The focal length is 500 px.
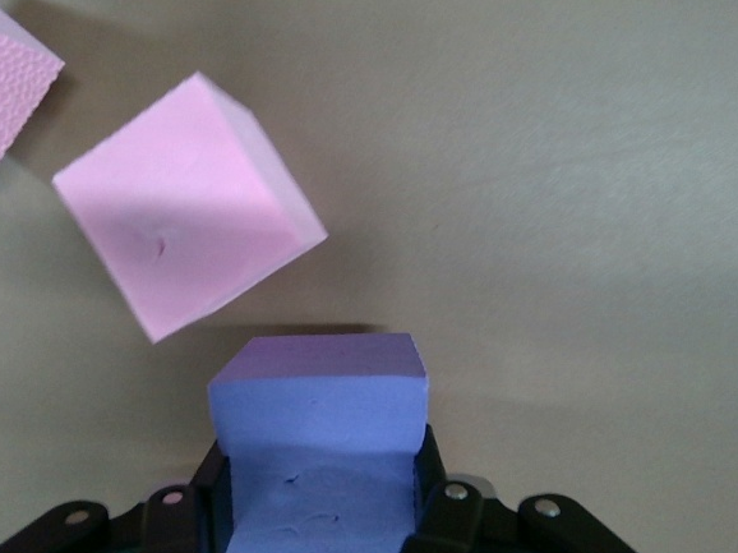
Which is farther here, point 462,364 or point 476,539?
point 462,364

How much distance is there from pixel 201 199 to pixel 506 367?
0.464 ft

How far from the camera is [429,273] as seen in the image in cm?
21.0

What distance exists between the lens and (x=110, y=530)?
108 millimetres

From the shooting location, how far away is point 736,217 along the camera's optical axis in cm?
20.3

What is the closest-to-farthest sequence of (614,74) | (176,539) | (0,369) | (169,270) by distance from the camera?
(176,539), (169,270), (614,74), (0,369)

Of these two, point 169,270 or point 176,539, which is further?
point 169,270

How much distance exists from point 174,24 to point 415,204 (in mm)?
126

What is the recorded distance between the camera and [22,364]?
225 mm

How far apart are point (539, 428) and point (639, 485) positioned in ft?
0.170

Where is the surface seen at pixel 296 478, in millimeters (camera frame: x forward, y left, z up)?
(131, 19, -53)

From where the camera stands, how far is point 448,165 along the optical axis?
20.5 centimetres

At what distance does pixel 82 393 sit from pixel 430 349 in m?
0.162

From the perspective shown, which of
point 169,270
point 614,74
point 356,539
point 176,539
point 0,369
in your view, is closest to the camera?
point 176,539

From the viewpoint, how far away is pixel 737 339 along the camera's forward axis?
8.24 inches

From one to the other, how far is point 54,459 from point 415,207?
206 millimetres

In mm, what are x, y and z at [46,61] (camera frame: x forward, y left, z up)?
(182, 122, 81)

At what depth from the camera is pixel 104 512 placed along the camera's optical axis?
108 mm

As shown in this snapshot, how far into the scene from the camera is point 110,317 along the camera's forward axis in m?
0.220

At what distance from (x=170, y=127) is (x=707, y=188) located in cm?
20.6

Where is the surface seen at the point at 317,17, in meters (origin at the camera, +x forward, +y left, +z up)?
(0.200, 0.021, 0.106)

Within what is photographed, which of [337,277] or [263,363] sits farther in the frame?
[337,277]

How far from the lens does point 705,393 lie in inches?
8.38
